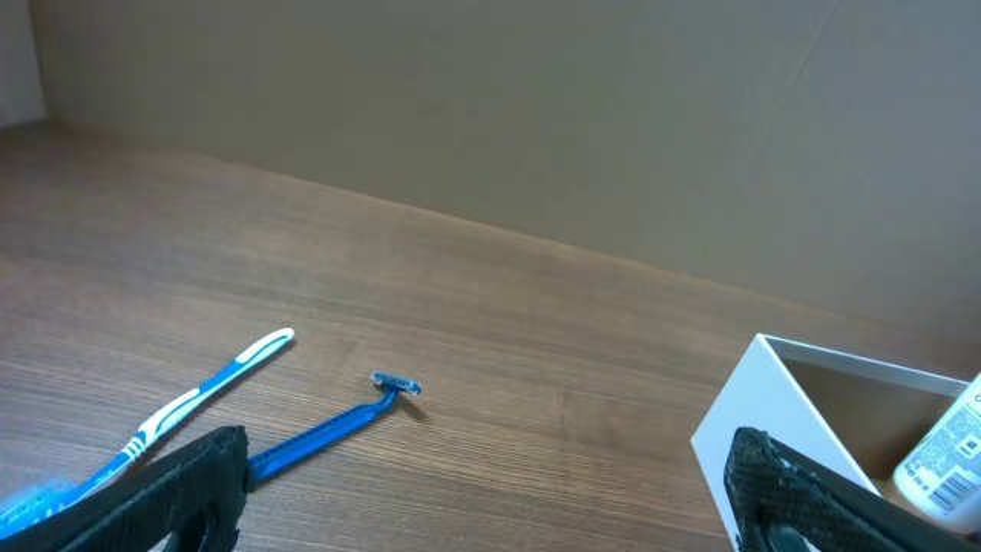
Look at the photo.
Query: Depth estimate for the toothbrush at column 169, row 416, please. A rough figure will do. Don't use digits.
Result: Twenty-seven centimetres.
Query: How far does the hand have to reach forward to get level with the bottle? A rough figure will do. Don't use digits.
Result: Sixteen centimetres.
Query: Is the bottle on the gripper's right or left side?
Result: Right.
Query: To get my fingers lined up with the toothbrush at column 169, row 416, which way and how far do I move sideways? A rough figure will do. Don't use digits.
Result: Left: eighteen centimetres.
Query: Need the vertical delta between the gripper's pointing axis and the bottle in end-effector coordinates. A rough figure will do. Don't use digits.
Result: Down: eighteen centimetres.
